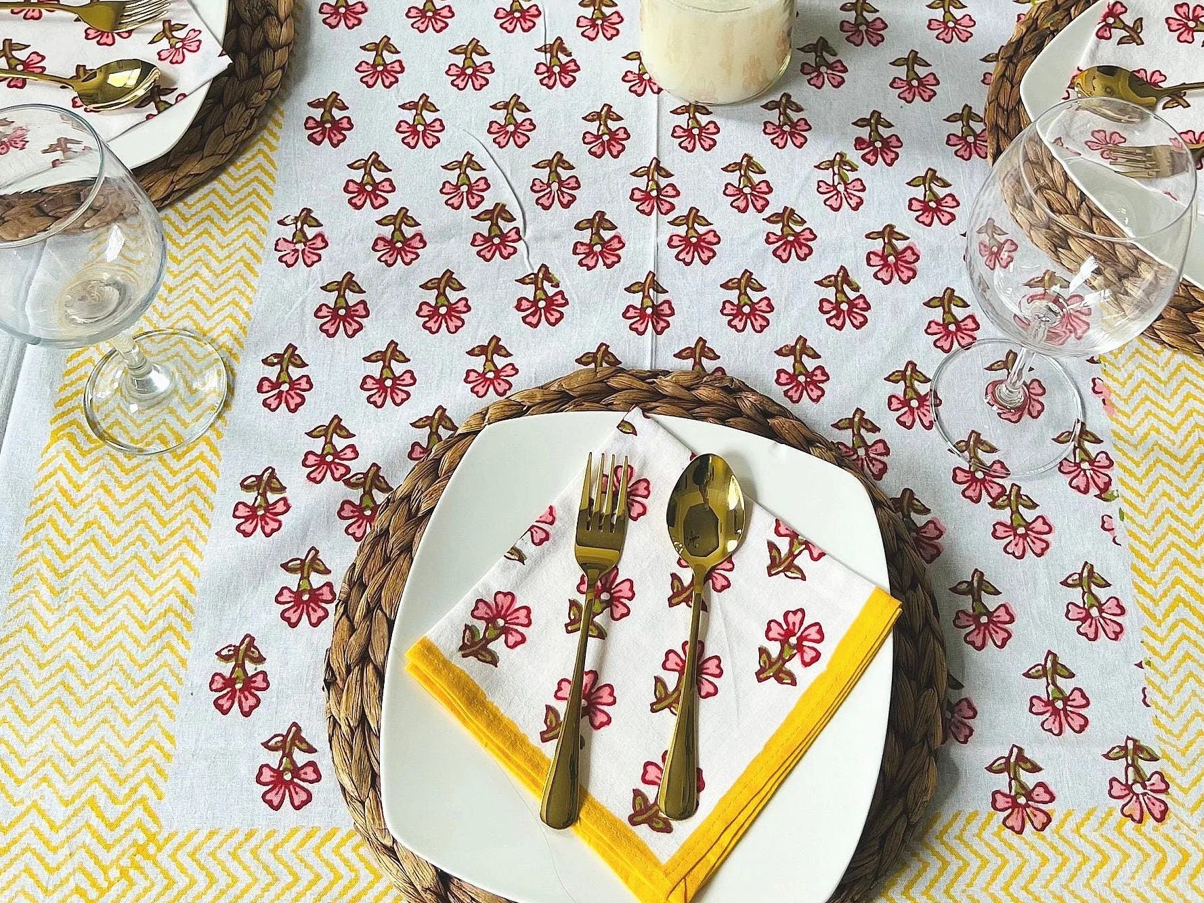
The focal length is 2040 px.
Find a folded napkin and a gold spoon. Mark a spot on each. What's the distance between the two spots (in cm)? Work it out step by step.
Folded napkin: pixel (642, 666), depth ≈ 103.8 cm
Gold spoon: pixel (703, 550), depth ≈ 106.6 cm
Offset across the image ≈ 6.2 cm
Depth offset = 106.6 - 103.8 = 2.8 cm
Straight-line distance = √(offset across the image² + depth offset²) = √(6.2² + 2.8²) = 6.8 cm
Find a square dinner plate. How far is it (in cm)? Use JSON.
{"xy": [496, 802], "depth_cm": 99.8}
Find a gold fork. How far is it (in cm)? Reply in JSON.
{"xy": [595, 562], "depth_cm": 106.2}
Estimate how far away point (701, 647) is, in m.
1.042
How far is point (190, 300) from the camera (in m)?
1.197
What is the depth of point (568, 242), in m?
1.220
